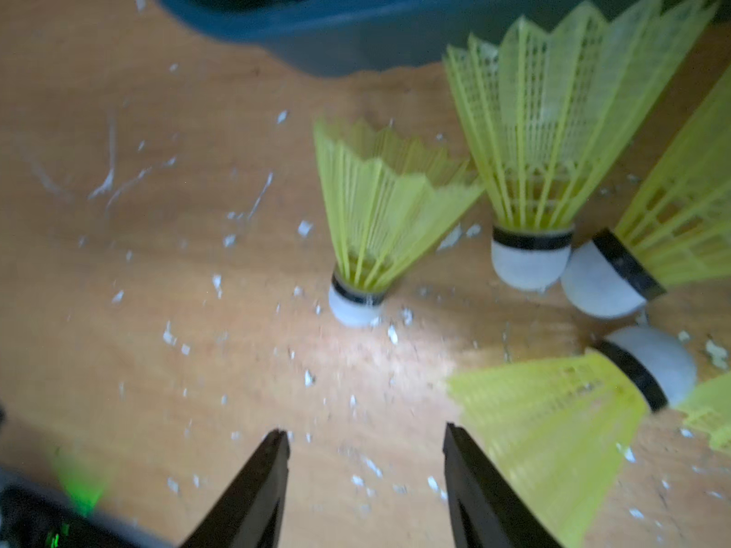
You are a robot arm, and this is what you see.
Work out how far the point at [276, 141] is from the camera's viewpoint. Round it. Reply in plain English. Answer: The camera is separated from the point at [276, 141] by 6 in.
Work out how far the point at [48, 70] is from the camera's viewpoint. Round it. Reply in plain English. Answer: The camera is separated from the point at [48, 70] by 8 in.
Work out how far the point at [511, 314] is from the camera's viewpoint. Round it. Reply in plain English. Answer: The camera is separated from the point at [511, 314] by 5 in.
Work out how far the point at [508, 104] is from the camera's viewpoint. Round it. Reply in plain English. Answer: The camera is separated from the point at [508, 104] by 4 in.
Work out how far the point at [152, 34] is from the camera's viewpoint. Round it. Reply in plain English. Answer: The camera is separated from the point at [152, 34] by 6 in.
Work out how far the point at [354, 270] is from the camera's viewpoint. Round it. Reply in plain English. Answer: The camera is separated from the point at [354, 270] by 5 in.
